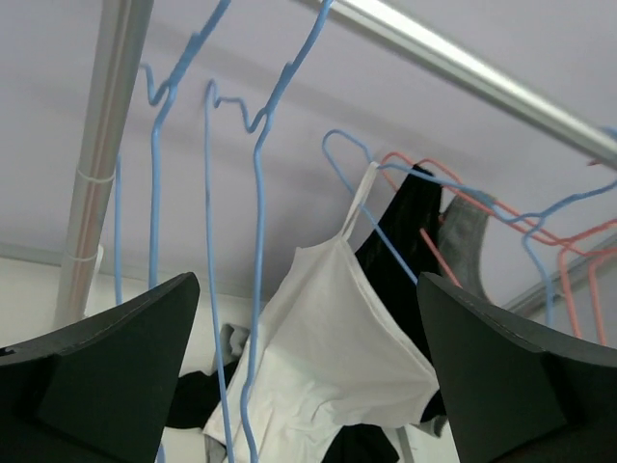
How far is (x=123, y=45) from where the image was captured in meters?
0.18

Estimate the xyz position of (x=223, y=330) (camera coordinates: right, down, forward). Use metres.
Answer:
(-0.137, 0.145, 0.591)

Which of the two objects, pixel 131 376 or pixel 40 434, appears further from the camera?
pixel 131 376

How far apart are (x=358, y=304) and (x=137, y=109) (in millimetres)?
337

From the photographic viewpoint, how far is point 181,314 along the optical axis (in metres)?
0.13

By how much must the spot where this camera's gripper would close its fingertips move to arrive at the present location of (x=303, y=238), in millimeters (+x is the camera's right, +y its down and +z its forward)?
(-10, -15, 454)

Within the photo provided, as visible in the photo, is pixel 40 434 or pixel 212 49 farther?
pixel 212 49

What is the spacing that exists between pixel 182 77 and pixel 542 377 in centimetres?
41.5

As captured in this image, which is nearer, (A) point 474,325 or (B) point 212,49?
(A) point 474,325

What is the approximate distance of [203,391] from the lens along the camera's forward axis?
0.49 m

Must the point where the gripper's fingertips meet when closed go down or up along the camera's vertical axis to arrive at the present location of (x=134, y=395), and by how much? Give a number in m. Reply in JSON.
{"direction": "down", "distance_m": 0.024}

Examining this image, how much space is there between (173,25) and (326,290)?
33.3 cm

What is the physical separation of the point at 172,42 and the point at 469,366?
1.286 ft

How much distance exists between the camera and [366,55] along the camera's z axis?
40.3cm

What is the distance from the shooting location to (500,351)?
0.09 m

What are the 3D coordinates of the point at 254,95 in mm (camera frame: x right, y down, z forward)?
(-63, -156, 417)

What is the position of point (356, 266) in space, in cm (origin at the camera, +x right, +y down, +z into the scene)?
(5.5, 3.5, 45.9)

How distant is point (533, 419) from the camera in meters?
0.07

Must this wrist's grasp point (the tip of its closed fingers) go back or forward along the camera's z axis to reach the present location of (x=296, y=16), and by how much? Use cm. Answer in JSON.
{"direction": "forward", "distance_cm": 21.5}

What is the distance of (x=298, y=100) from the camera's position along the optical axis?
1.407 feet

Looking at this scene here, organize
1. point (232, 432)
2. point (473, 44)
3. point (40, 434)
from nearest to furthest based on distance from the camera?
1. point (40, 434)
2. point (473, 44)
3. point (232, 432)

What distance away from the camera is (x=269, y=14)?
1.181 feet

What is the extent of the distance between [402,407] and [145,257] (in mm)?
431

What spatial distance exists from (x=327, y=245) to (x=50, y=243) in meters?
0.40

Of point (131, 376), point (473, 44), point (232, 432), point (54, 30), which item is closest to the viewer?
point (131, 376)

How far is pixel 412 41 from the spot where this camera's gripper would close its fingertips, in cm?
14.3

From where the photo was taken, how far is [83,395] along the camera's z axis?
0.252ft
